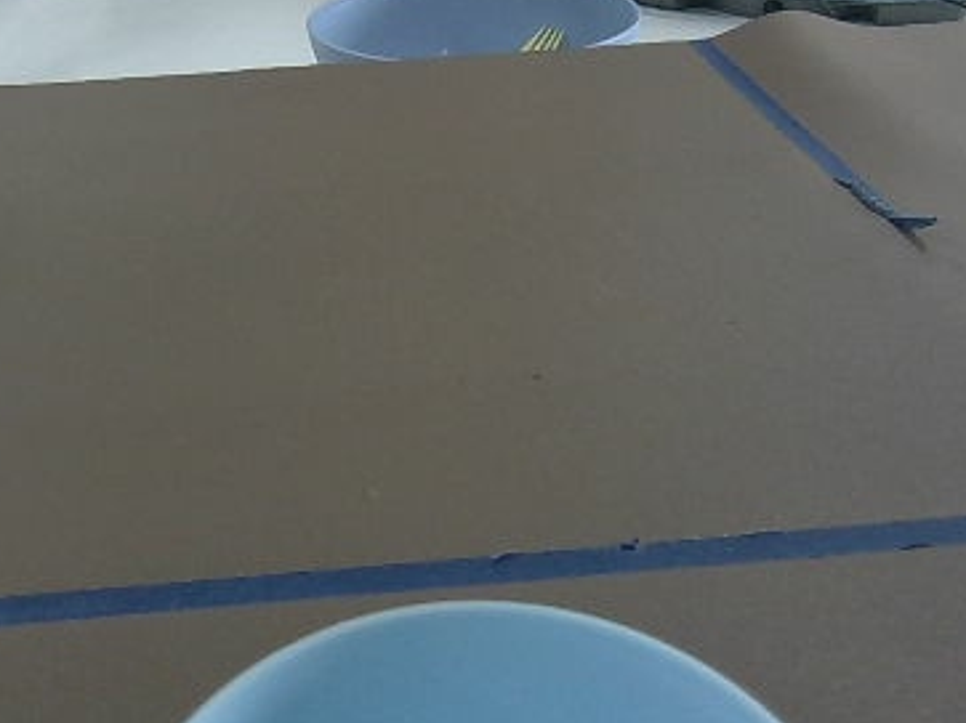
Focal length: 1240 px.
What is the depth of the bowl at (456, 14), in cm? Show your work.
Real span: about 19.5 cm
Opposite edges: (310, 26), (633, 2)
Apparent span = sqrt((633 - 310)^2 + (26 - 2)^2) = 324 px
Distance from the camera = focal length * real span / apparent span = 1240 * 19.5 / 324 = 74.6 cm
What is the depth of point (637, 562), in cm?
28.7
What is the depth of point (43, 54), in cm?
104.4
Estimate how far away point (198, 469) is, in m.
0.328
